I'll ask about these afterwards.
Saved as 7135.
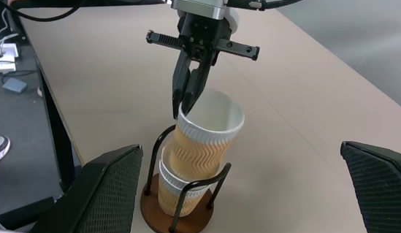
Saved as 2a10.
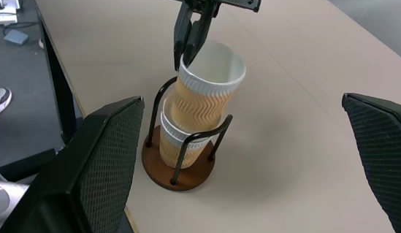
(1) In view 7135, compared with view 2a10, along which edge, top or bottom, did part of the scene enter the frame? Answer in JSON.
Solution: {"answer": "top"}
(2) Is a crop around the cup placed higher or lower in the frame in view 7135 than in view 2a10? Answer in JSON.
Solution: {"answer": "lower"}
